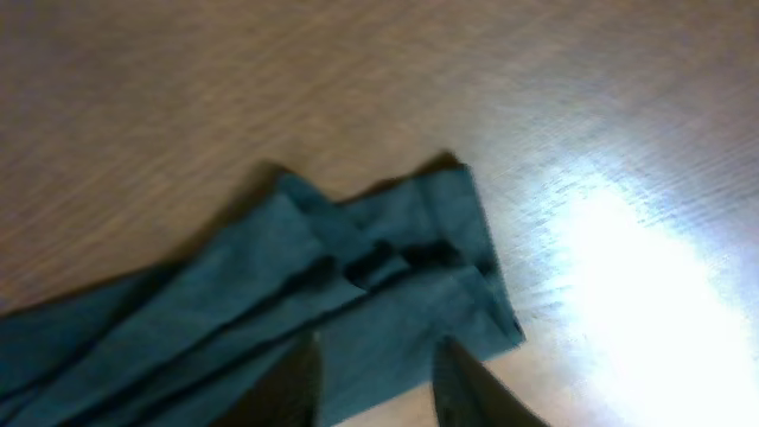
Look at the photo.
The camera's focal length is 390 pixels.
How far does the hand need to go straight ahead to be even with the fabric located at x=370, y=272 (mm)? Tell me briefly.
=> Something like 105 millimeters.
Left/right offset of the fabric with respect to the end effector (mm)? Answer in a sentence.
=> It's 4 millimeters left.
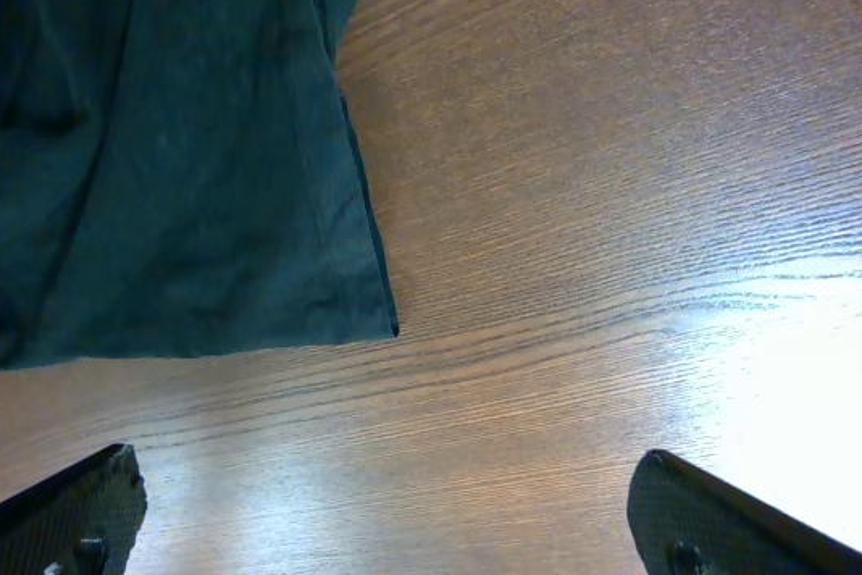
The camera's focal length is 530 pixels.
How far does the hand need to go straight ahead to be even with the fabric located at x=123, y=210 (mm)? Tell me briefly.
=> Something like 210 millimeters.
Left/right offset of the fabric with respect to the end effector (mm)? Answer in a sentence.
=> It's 149 millimeters left.
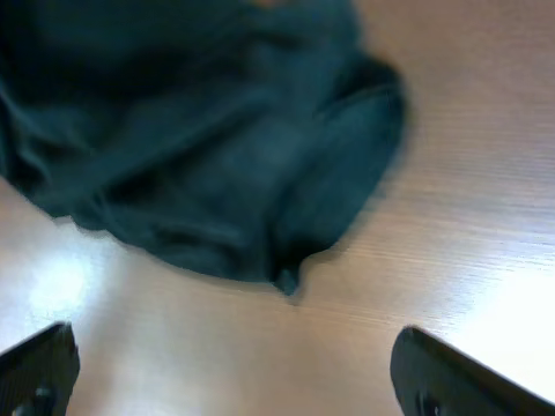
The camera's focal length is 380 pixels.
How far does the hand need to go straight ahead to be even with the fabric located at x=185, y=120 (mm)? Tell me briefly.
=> Something like 174 millimeters.
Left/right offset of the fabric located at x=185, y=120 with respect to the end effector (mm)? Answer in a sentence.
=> It's 33 millimeters left.
